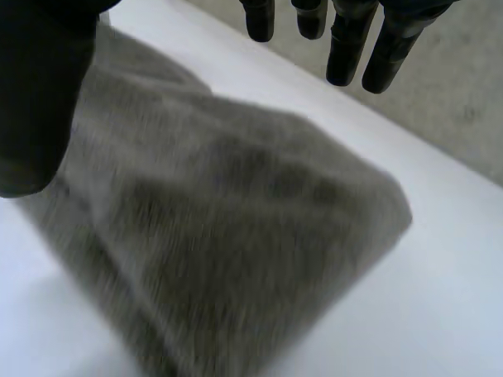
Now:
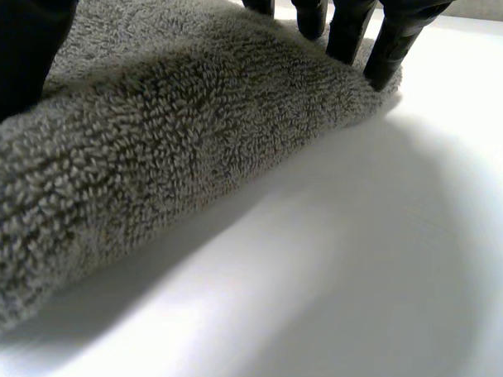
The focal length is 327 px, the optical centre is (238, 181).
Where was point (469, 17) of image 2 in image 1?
[386, 117]
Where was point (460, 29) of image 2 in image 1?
[378, 131]
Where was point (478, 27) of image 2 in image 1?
[390, 134]
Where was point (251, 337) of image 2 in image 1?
out of view
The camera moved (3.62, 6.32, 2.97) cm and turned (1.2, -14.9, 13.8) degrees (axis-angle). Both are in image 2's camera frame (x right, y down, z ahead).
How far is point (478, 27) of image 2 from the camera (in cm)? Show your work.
Same point in image 1: (390, 134)
Lens distortion: small
Without the rotation = (390, 134) rotated by (-1.2, 14.9, -13.8) degrees = (490, 81)
Disparity in y = 81 - 27 = 54 px
Pixels from centre = 81 - 181 = -100 px
Depth = (focal length * move down - pixels from centre * move ahead) / disparity = (327 * 6.32 - (-100) * 2.97) / 54 = (2066.64 - (-297)) / 54 = 2363.64 / 54 = 43.8 cm
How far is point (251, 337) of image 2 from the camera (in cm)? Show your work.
Same point in image 1: out of view, so can't triangulate
Depth: about 13.1 cm
